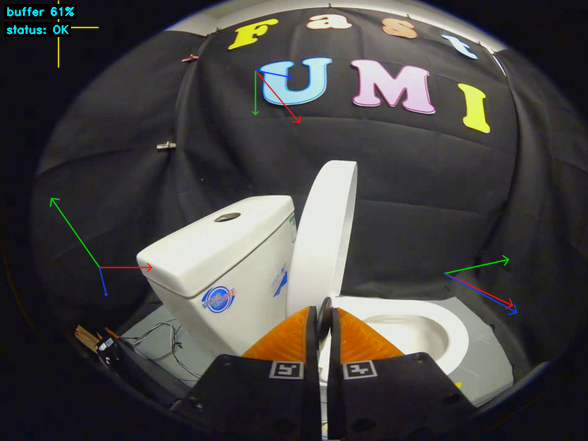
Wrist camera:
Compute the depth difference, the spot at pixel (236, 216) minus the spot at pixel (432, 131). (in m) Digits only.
-0.267
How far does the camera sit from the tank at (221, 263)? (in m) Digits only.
0.200
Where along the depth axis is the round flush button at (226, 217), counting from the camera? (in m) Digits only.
0.308
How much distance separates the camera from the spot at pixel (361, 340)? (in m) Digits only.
0.084
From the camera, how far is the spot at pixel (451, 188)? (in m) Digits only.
0.621
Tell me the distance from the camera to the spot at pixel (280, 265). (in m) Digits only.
0.351
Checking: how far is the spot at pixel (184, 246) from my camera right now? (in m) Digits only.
0.206
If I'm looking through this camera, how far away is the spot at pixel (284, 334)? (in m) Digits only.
0.098
